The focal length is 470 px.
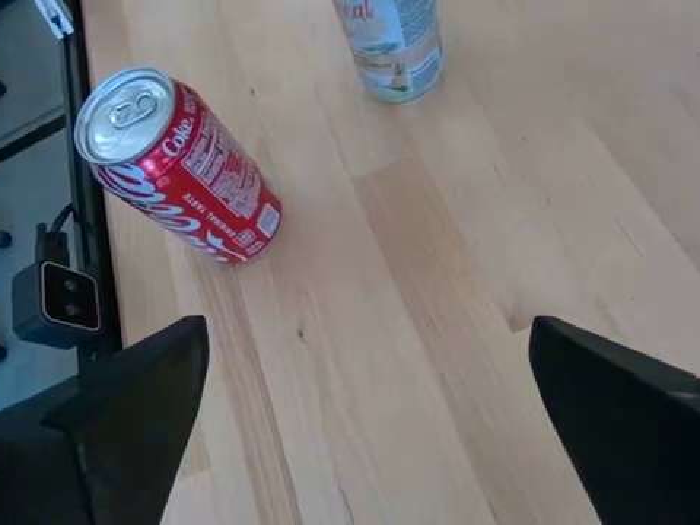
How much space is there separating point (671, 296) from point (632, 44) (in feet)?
0.523

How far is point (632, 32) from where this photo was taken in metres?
0.298

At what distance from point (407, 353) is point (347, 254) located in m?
0.072

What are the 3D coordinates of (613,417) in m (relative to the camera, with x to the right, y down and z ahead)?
(0.046, 0.027, 0.085)

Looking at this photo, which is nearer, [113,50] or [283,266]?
[283,266]

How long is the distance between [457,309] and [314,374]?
0.090 m

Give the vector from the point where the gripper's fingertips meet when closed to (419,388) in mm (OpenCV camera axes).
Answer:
(31, 49, 149)

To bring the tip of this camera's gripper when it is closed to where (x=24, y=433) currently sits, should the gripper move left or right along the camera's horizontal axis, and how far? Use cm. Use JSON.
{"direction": "left", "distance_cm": 4.4}

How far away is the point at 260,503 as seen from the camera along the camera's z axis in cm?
26.0

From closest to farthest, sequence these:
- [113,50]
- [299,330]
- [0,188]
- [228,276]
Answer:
[299,330] < [228,276] < [113,50] < [0,188]

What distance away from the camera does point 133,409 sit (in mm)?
69

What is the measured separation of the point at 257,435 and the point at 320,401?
0.042 m

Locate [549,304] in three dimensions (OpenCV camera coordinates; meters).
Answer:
(0.105, 0.022, 0.256)

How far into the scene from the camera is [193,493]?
10.74 inches

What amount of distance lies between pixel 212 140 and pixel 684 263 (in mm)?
245

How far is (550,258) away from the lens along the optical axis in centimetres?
26.4

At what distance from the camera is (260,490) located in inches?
10.35

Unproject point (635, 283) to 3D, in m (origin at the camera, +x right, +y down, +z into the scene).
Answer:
(0.146, 0.011, 0.248)

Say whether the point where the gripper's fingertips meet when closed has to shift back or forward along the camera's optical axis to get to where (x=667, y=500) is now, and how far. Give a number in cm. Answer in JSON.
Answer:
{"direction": "back", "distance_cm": 3.5}

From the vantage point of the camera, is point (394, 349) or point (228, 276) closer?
point (394, 349)

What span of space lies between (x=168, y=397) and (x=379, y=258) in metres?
0.217

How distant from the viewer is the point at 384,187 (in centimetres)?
30.8

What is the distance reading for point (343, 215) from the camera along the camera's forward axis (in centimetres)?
30.8

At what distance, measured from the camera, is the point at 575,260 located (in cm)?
26.0

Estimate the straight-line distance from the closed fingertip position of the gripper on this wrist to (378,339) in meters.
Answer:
0.167

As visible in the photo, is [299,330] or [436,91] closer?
[299,330]

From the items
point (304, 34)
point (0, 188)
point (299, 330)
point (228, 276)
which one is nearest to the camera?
point (299, 330)
